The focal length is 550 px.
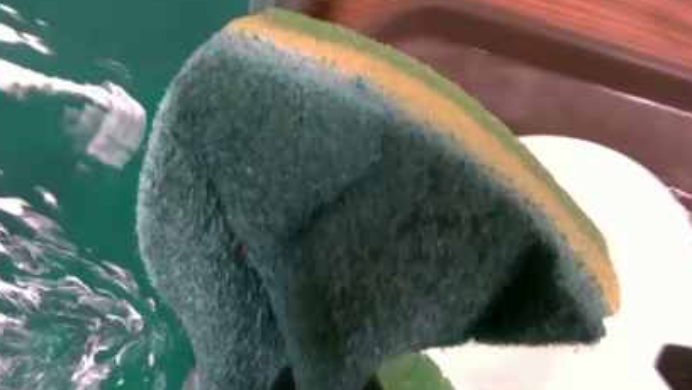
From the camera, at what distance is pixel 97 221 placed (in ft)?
0.665

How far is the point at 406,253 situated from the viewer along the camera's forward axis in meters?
0.075

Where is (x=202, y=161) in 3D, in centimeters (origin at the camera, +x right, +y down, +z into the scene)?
(-2.0, -0.5, 7.7)

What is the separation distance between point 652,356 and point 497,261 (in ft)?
0.797

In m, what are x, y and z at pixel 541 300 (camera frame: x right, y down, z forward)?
(0.026, 0.014, 0.074)

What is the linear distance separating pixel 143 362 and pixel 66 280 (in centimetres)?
4.3

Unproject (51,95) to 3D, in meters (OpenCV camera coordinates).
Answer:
(-0.105, -0.035, 0.193)

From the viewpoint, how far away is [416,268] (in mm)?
75

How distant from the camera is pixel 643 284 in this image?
0.862 ft

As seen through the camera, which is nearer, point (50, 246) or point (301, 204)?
point (301, 204)

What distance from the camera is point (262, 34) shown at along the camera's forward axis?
77 mm

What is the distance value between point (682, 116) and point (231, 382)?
25.7 cm

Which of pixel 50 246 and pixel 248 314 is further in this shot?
pixel 50 246

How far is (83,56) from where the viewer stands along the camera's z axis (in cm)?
19.4

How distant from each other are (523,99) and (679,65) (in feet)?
0.237

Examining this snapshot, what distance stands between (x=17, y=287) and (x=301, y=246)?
0.559 feet

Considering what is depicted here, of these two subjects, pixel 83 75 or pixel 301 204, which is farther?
pixel 83 75

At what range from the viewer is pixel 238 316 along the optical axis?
8.2 centimetres

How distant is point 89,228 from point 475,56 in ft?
0.551

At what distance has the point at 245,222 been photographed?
7.7 centimetres

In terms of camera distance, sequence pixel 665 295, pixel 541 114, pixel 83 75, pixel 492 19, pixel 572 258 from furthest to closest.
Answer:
pixel 665 295 → pixel 541 114 → pixel 492 19 → pixel 83 75 → pixel 572 258

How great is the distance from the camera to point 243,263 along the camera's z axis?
0.080 meters

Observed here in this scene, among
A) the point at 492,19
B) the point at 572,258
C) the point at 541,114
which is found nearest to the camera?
the point at 572,258
